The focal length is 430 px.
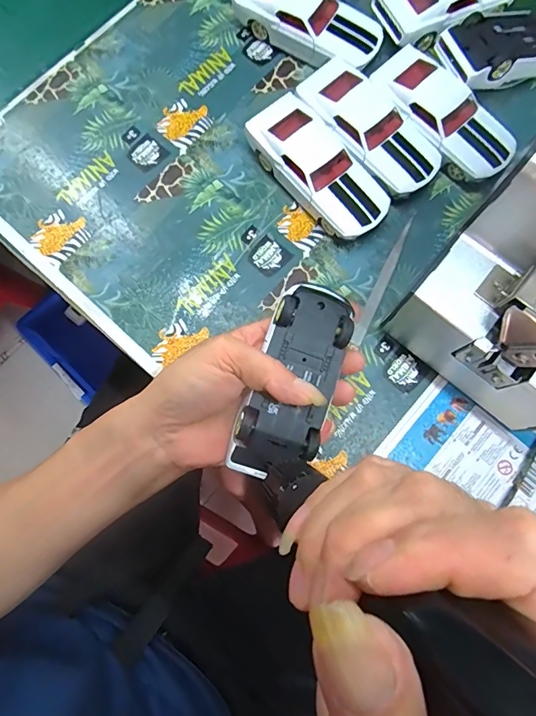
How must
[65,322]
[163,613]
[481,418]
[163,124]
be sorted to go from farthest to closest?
[65,322]
[163,613]
[163,124]
[481,418]

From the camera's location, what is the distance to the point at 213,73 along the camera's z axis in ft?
1.264

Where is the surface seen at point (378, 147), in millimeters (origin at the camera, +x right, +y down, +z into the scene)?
(88, -167, 343)

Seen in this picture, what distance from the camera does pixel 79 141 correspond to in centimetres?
37.0

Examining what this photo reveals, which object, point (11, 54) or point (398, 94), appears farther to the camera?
point (11, 54)

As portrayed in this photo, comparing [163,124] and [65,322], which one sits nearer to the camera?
[163,124]

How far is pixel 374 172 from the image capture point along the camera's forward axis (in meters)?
0.347

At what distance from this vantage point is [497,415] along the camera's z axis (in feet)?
1.029

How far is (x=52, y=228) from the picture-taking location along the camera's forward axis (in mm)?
356

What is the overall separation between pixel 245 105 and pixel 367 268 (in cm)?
18.2

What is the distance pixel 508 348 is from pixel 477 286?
0.041 m

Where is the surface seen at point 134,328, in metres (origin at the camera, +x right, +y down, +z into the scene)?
(-0.105, -0.023, 0.338)

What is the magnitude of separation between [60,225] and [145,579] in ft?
1.117

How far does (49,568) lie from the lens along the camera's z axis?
0.289m

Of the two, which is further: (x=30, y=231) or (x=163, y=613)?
(x=163, y=613)

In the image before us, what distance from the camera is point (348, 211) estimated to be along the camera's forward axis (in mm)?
336

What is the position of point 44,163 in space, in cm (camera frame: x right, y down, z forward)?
(-19.0, -16.5, 36.7)

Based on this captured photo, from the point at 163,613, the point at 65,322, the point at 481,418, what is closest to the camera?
the point at 481,418

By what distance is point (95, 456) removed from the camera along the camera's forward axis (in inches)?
10.65

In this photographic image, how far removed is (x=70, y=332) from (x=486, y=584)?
43.45 inches

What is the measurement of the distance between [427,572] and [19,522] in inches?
10.61

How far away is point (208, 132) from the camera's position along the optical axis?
1.227 feet

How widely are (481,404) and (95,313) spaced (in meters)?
0.299
